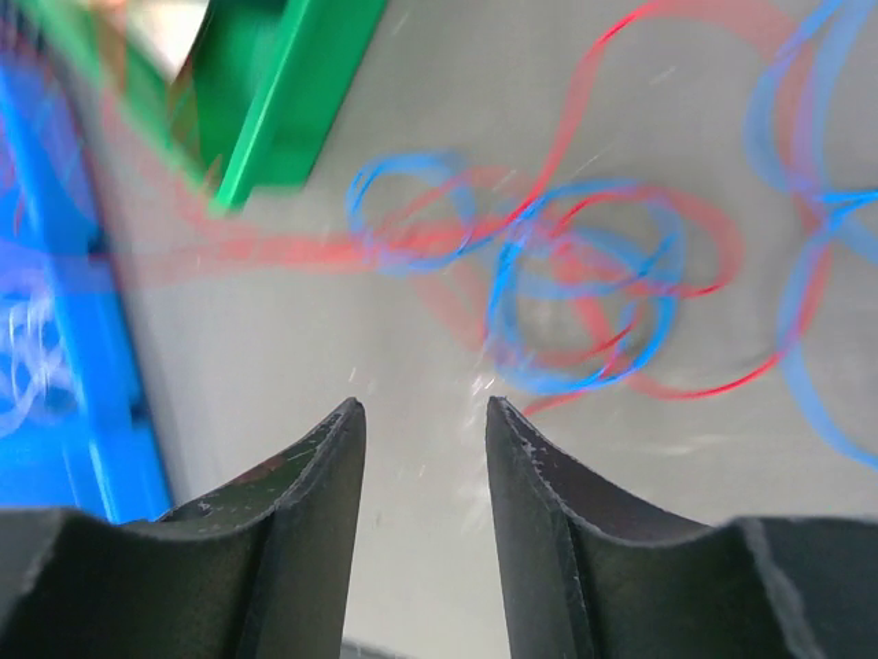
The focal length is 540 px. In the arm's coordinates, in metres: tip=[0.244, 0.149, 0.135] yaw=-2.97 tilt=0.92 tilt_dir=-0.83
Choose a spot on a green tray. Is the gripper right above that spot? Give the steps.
Green tray: pixel (239, 81)
Going straight down, the gripper lands at: (583, 348)
Gap right in the picture ≈ -0.232 m
Gap up in the picture ≈ 0.156 m
Picture right, in the arm's axes = (cos(yaw), sin(yaw)) = (cos(-2.97), sin(-2.97)) = (-0.985, -0.171)
Picture up, in the arm's axes = (-sin(yaw), cos(yaw)) = (0.171, -0.985)
Move = gap right × picture right + gap up × picture up = -0.232 × (-0.985, -0.171) + 0.156 × (0.171, -0.985) = (0.255, -0.114) m
Target = tip + move = (0.244, 0.149) + (0.255, -0.114) = (0.499, 0.035) m
Length of the move = √(0.255² + (-0.114)²) = 0.279 m
Lined up (within 0.02 m)? 0.279 ≥ 0.02, so no
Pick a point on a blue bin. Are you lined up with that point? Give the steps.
Blue bin: pixel (50, 239)
Going straight down, the gripper lands at: (583, 348)
Gap right in the picture ≈ -0.426 m
Gap up in the picture ≈ 0.057 m
Picture right, in the arm's axes = (cos(yaw), sin(yaw)) = (cos(-2.97), sin(-2.97)) = (-0.985, -0.171)
Picture up, in the arm's axes = (-sin(yaw), cos(yaw)) = (0.171, -0.985)
Move = gap right × picture right + gap up × picture up = -0.426 × (-0.985, -0.171) + 0.057 × (0.171, -0.985) = (0.429, 0.017) m
Target = tip + move = (0.244, 0.149) + (0.429, 0.017) = (0.673, 0.166) m
Length of the move = √(0.429² + 0.017²) = 0.429 m
Lined up (within 0.02 m)? 0.429 ≥ 0.02, so no
